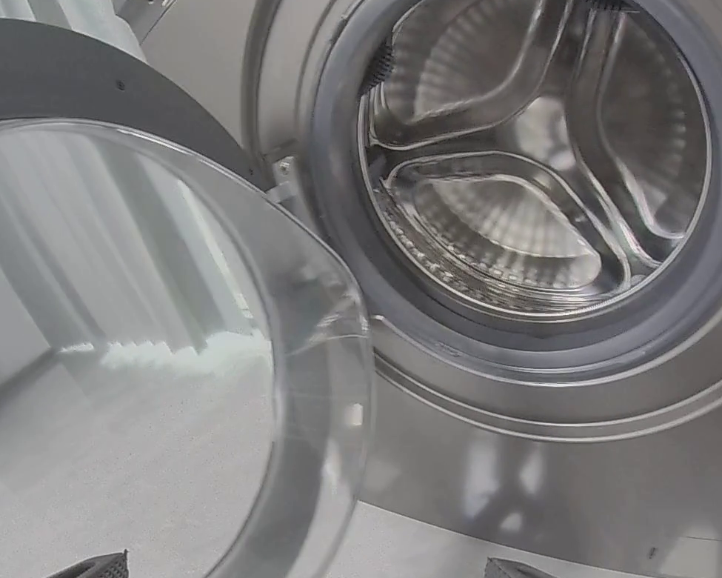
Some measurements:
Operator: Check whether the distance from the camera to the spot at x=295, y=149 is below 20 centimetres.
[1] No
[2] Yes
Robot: 1
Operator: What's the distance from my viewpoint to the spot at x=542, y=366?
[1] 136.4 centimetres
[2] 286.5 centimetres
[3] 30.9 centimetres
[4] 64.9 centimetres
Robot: 3
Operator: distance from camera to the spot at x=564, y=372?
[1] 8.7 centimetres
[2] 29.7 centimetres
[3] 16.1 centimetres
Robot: 2
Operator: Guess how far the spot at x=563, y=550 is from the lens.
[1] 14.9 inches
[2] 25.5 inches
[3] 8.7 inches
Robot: 1
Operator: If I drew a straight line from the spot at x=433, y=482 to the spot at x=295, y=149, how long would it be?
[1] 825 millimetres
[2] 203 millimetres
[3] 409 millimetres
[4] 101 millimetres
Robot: 3
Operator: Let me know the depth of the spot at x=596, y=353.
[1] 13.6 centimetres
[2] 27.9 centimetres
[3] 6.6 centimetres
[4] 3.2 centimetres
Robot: 2
